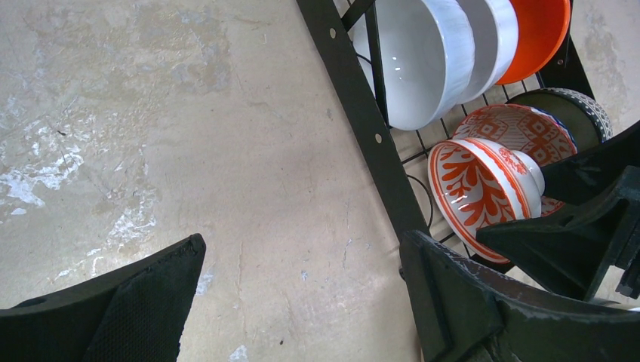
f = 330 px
Question for the scene: gripper goes 0.2 meters ahead in its facing direction — is the orange bowl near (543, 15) still beyond it?
yep

Which side would I find the orange bowl on relative to my fingers, left or right? Use a full sentence.
To center on the orange bowl, the arm must translate right.

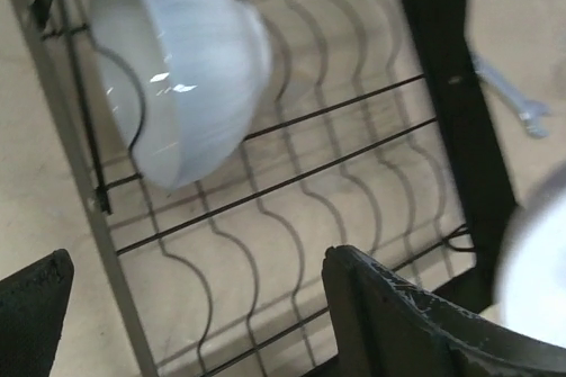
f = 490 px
Question for the scene: gripper goes 0.1 meters ahead in its facing direction — is the white bowl near (183, 57) still beyond it?
nope

Which side would I find the white bowl near (183, 57) on relative to my fingers, left or right? Use a full sentence.
To center on the white bowl near (183, 57), the arm must translate left.

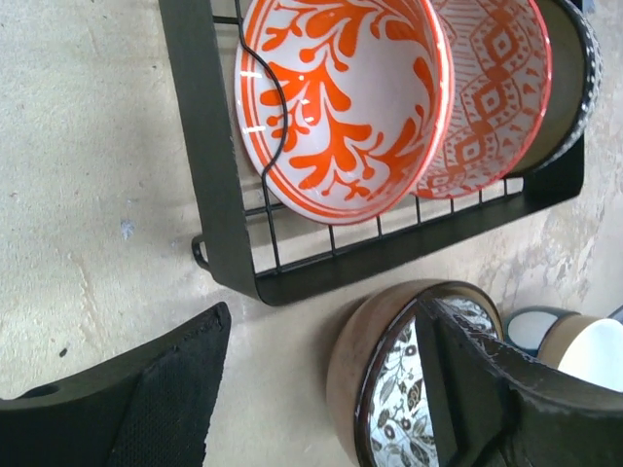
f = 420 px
Question for the scene: gripper goes 0.2 meters ahead in its facing direction — is the orange floral bowl near (353, 53) still beyond it?
nope

